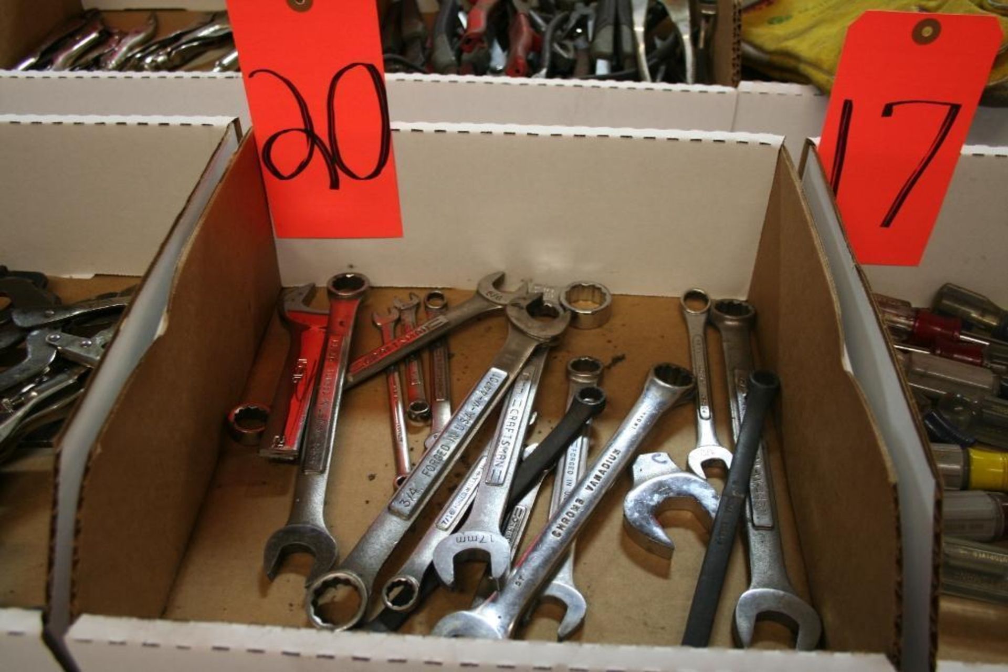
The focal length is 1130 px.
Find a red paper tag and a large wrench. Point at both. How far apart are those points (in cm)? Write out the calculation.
Red paper tag: pixel (901, 124), depth ≈ 65.2 cm
Large wrench: pixel (762, 499), depth ≈ 61.8 cm
Offset in the image plane ≈ 22.9 cm
Depth offset = 65.2 − 61.8 = 3.4 cm
Distance = √(offset in the image plane² + depth offset²) = √(22.9² + 3.4²) = 23.2 cm
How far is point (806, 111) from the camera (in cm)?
82.2
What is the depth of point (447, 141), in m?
0.700
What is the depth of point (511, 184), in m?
0.720
